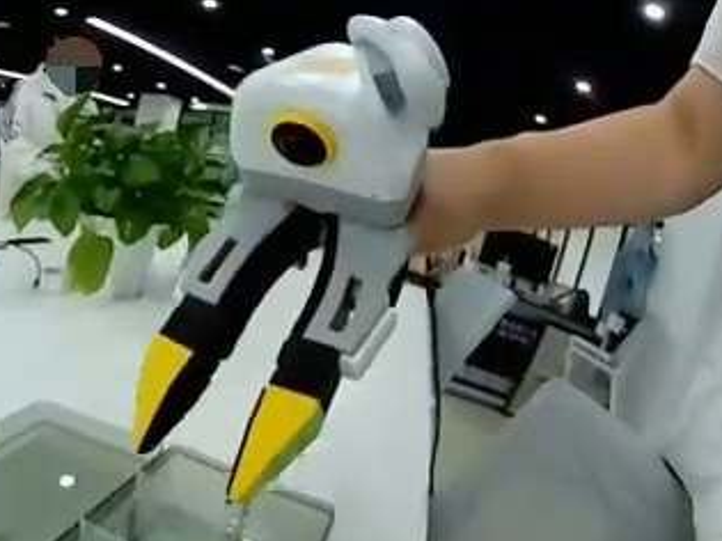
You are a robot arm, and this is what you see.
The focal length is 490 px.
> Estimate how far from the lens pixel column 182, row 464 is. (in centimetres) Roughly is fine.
It's about 27 cm away.
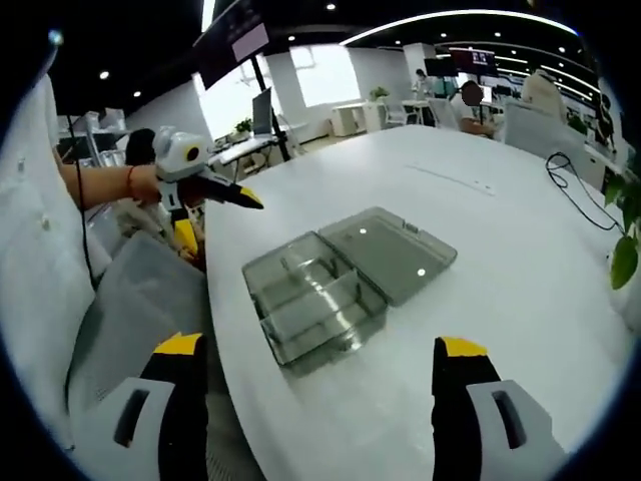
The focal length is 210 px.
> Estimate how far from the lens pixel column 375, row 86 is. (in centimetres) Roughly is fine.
It's about 438 cm away.
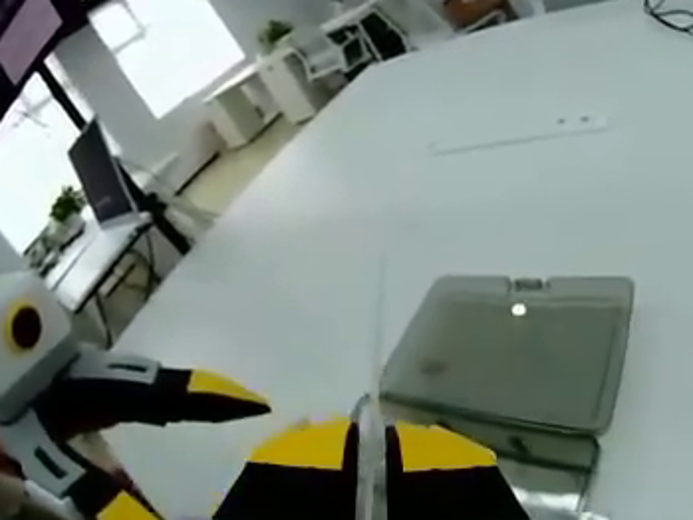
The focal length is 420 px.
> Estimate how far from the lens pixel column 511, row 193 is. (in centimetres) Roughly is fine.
It's about 42 cm away.
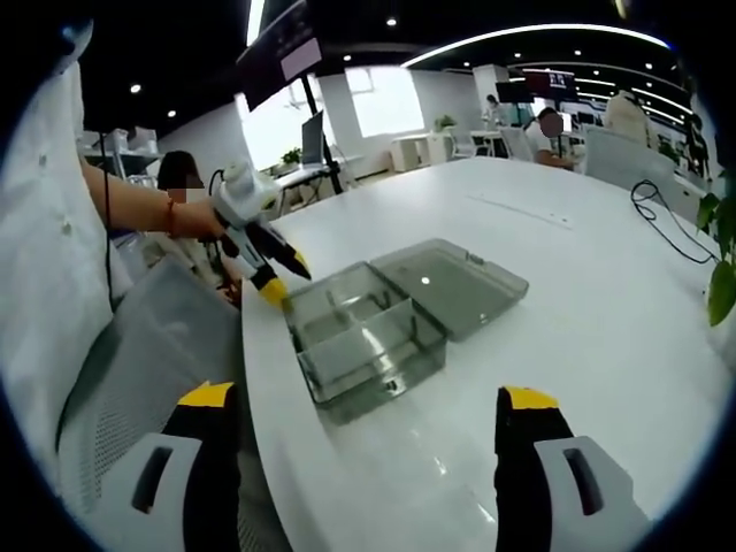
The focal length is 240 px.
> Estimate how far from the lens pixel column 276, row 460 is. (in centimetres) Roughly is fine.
It's about 16 cm away.
